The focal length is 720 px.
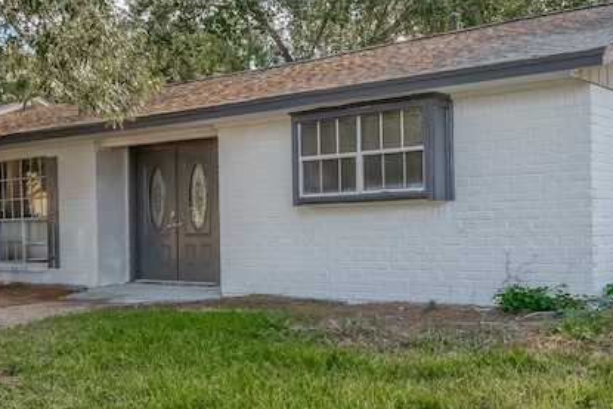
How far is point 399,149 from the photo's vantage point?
25.0 ft

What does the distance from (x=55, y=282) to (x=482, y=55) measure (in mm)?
7599

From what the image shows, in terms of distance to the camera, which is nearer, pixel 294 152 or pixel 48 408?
pixel 48 408

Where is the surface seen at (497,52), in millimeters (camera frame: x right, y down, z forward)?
(2009, -1604, 7445)

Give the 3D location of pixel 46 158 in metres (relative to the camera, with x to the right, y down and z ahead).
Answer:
(-4.09, -0.73, 11.51)

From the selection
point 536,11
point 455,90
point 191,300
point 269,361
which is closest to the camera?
point 269,361

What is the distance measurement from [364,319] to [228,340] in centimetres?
134

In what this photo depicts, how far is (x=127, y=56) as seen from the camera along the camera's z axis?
8.80m

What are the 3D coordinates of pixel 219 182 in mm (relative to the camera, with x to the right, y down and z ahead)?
(-1169, -302, 9729)

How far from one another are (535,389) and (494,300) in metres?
3.34

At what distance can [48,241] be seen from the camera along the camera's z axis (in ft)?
38.0

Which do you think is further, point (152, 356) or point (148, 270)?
point (148, 270)

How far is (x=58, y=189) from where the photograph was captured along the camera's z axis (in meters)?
11.4

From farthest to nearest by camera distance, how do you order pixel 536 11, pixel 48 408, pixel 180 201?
pixel 536 11 > pixel 180 201 > pixel 48 408

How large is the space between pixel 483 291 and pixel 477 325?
1.38 meters

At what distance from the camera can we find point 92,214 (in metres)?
10.9

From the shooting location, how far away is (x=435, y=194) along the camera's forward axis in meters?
7.35

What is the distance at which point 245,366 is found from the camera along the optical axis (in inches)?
185

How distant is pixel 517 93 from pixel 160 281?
20.5 ft

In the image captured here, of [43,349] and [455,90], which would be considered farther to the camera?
[455,90]

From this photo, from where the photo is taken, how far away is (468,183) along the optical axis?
293 inches

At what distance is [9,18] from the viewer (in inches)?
316

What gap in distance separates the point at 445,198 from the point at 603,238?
5.22 ft
